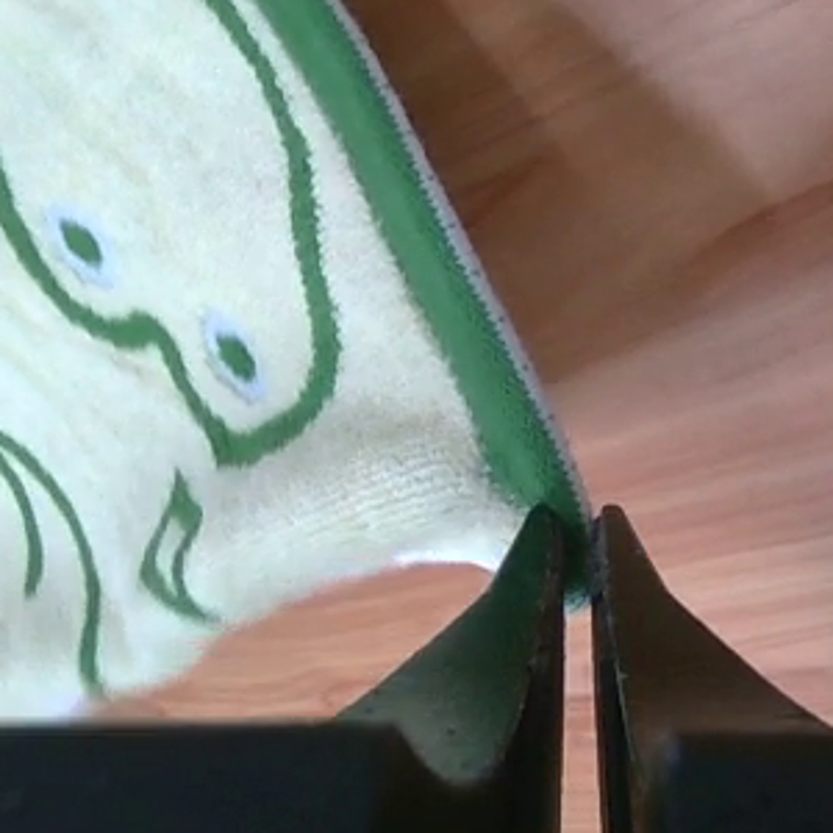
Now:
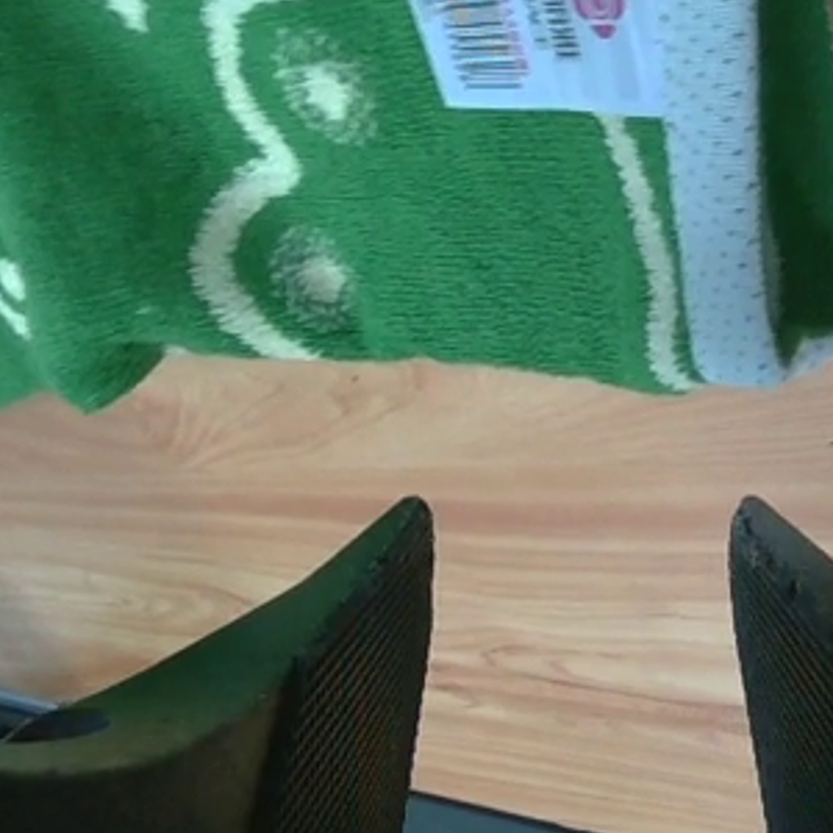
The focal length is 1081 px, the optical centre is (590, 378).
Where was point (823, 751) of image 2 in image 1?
on the gripper
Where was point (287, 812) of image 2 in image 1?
on the gripper
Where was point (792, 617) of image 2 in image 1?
on the gripper
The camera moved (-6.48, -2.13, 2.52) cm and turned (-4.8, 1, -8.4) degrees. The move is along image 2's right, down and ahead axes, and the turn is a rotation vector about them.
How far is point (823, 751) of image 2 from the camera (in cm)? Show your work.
Match in image 1: it moves with the camera, so can't triangulate
Depth ~ 9.2 cm
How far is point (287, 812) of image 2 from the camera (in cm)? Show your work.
Match in image 1: it moves with the camera, so can't triangulate
Depth ~ 7.7 cm
